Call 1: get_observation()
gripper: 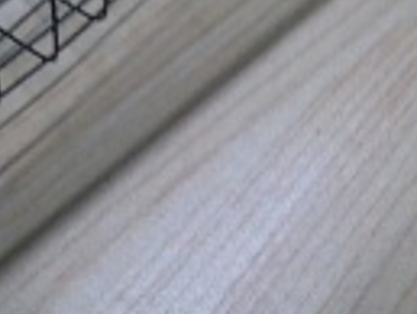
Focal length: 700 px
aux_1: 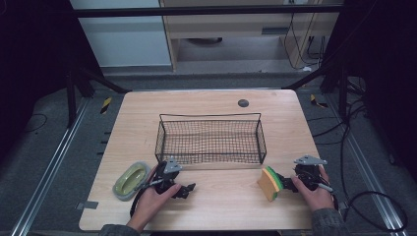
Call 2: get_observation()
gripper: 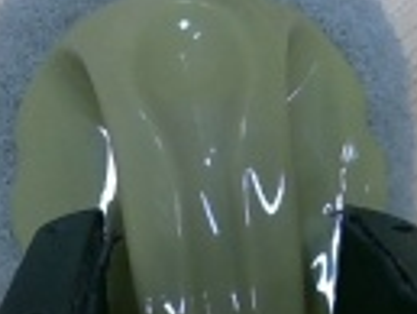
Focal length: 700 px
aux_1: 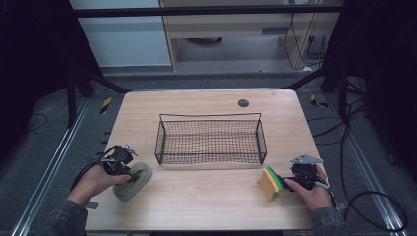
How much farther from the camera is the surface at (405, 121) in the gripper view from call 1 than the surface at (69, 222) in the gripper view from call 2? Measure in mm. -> 44
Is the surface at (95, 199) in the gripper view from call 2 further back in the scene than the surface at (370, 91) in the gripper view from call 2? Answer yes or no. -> No.
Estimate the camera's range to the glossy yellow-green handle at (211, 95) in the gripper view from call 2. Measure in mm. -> 91
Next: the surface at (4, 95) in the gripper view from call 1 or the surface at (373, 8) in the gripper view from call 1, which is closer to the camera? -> surface at (4, 95) in the gripper view from call 1
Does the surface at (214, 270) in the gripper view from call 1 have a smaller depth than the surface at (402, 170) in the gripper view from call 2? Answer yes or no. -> Yes.
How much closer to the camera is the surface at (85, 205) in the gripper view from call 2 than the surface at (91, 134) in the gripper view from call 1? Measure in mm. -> 23
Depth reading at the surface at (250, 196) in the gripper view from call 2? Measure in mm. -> 89
